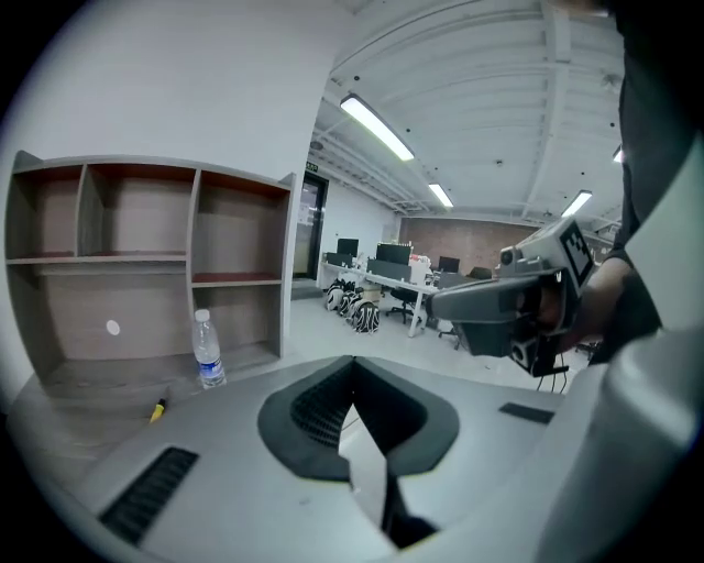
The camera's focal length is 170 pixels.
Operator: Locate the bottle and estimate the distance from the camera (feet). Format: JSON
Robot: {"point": [207, 350], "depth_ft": 1}
